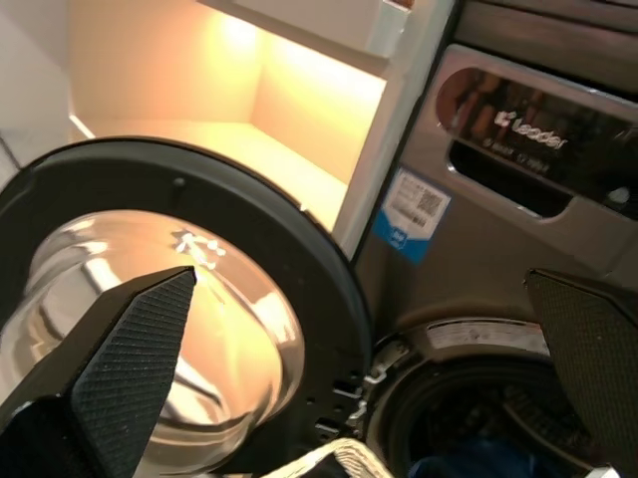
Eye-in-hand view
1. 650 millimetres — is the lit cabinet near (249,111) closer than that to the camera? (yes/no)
No.
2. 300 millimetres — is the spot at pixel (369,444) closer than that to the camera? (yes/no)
No.
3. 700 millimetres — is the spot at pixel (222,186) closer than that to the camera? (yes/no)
Yes.
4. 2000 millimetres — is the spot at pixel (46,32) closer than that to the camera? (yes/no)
Yes.
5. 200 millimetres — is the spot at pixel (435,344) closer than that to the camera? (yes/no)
No.
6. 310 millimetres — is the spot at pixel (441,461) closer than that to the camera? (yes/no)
No.
